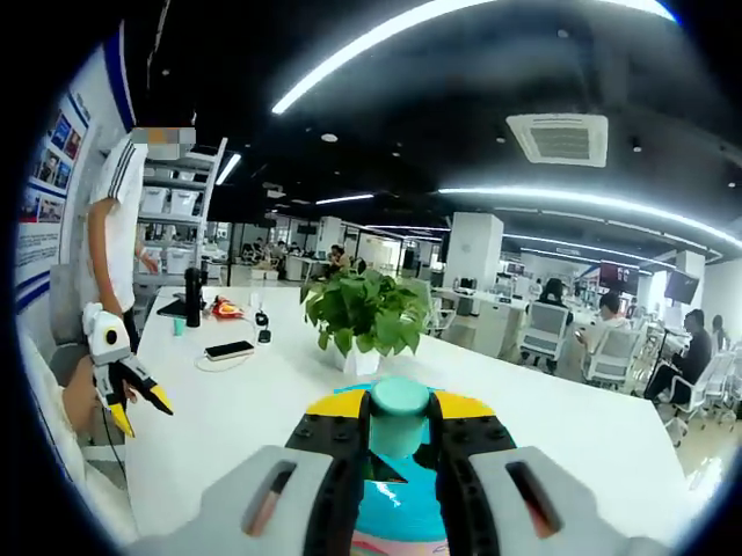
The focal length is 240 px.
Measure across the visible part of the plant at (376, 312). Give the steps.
Physical size ≈ 36.6 cm
Endpoints: (305, 312), (431, 312)
Apparent size = 431 - 305 = 126 px
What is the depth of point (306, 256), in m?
6.079
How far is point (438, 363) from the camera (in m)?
0.849
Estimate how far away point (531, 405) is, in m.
0.558
